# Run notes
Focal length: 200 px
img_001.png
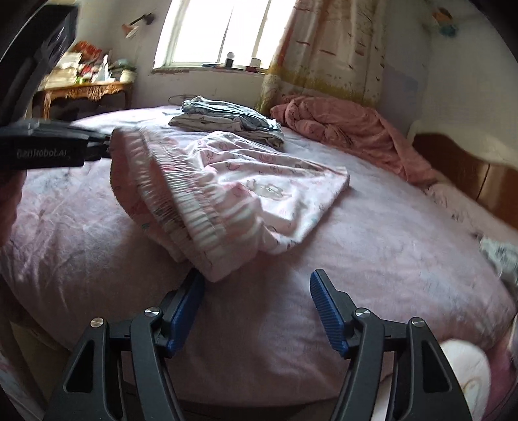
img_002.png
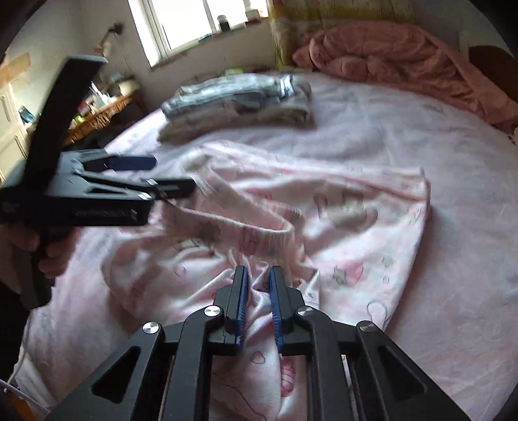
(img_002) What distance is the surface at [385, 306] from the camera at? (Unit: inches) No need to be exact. That's 4 inches.
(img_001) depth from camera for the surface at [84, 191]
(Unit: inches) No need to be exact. Estimated at 6 inches.
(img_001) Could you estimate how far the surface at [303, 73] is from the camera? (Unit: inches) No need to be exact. I'd estimate 46 inches.
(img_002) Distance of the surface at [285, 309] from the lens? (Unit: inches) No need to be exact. Roughly 3 inches from the viewpoint.
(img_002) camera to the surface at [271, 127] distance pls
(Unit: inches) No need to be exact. About 14 inches from the camera.
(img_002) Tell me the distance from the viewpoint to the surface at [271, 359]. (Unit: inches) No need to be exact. I'd estimate 3 inches.
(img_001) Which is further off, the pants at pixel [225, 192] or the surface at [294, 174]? The more distant is the surface at [294, 174].
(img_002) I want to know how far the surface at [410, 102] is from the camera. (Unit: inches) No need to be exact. It's 14 inches away.
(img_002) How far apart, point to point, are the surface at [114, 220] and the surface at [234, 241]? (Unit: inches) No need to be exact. That's roughly 3 inches.
